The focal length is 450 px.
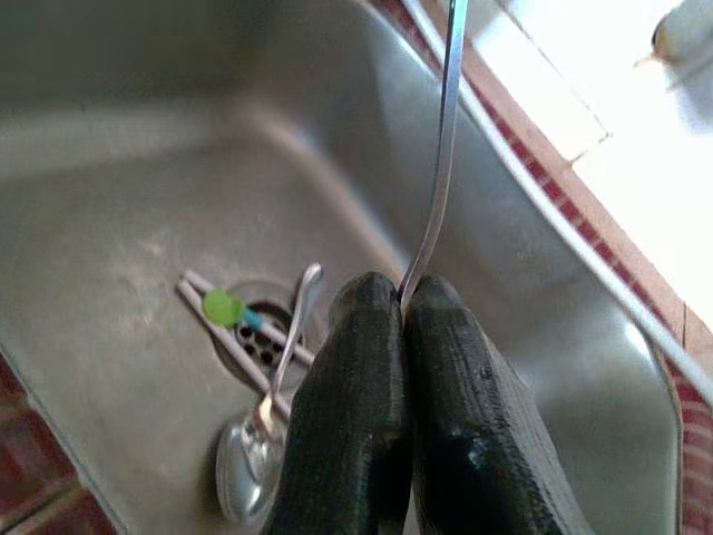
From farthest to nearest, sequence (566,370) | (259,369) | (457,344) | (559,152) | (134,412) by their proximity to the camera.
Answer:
(559,152) → (566,370) → (259,369) → (134,412) → (457,344)

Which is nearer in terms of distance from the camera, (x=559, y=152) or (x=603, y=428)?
(x=603, y=428)

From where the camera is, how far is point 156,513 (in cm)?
22.4

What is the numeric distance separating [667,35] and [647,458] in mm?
251

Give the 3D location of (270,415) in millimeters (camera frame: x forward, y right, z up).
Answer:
(278, -53, -94)

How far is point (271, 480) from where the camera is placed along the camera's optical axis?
257mm

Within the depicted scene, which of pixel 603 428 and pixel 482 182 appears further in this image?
pixel 482 182

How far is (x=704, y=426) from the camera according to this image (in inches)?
10.57

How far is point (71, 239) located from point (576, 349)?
0.346 m

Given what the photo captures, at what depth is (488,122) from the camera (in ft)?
1.066

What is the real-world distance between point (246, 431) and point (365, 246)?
0.627 feet

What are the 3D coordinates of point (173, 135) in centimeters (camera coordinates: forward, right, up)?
(33.0, -13.5, 9.5)

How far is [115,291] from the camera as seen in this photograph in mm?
267

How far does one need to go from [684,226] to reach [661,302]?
6.7 centimetres

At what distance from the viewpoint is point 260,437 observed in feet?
0.873

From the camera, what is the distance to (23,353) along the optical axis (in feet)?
0.744

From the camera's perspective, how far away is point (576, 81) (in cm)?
35.9

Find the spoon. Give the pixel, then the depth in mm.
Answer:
(261, 447), 263 mm

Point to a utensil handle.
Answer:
(443, 145)
